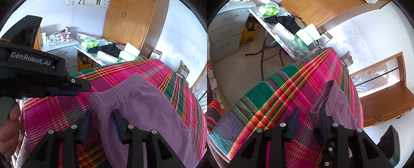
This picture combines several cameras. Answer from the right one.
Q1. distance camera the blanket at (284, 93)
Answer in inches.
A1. About 4.9 inches from the camera.

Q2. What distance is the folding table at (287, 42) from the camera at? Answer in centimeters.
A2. The folding table at (287, 42) sits about 36.2 centimeters away.

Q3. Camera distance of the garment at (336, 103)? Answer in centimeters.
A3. About 19.0 centimeters from the camera.

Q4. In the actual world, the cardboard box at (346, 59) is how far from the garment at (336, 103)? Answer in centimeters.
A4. Around 128.8 centimeters.

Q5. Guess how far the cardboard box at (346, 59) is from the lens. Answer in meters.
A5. 1.212 meters, roughly.

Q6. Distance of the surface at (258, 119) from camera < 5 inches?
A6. yes

